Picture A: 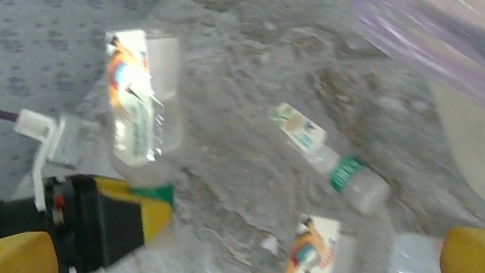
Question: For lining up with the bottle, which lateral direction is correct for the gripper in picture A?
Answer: right

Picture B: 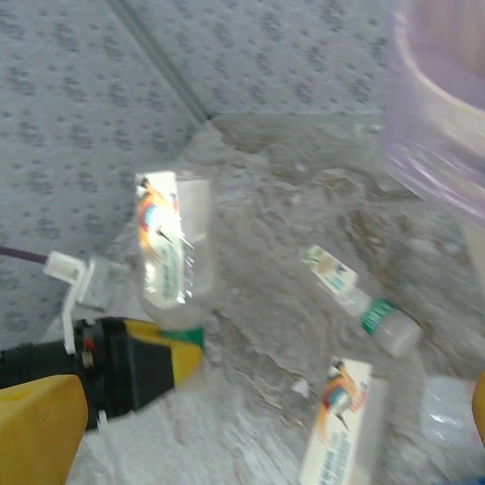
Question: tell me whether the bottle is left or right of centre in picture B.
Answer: right

